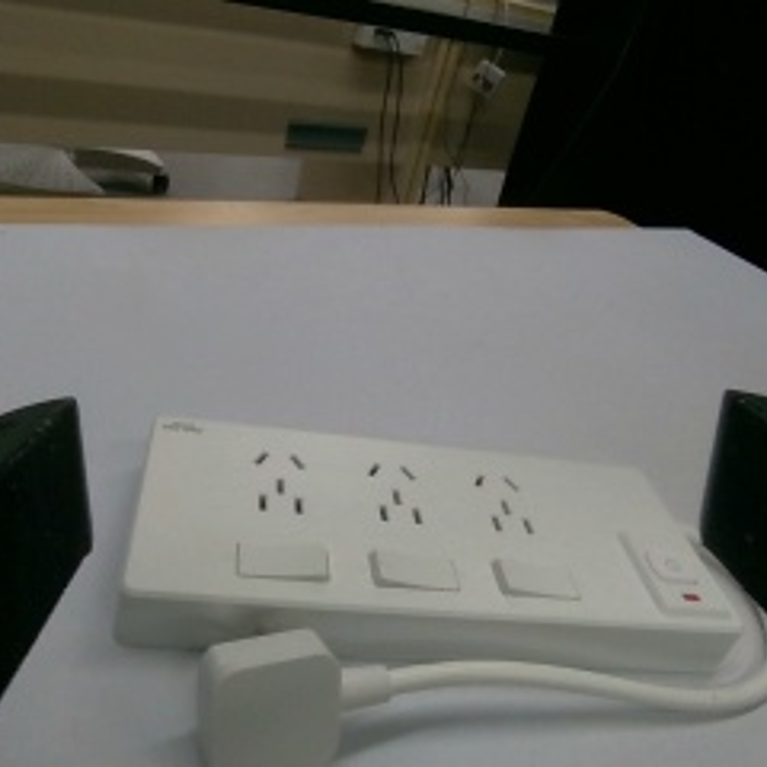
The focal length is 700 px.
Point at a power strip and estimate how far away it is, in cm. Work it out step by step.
Location: (433, 551)
Endpoints: (131, 531), (702, 564)
Apparent size = √((702 − 131)² + (564 − 531)²) = 572 px
True size ≈ 20.9 cm
Depth = focal length × true size ÷ apparent size = 700 × 20.9 ÷ 572 = 25.6 cm
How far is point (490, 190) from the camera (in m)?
1.993
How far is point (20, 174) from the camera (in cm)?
170.9
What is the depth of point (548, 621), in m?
0.227
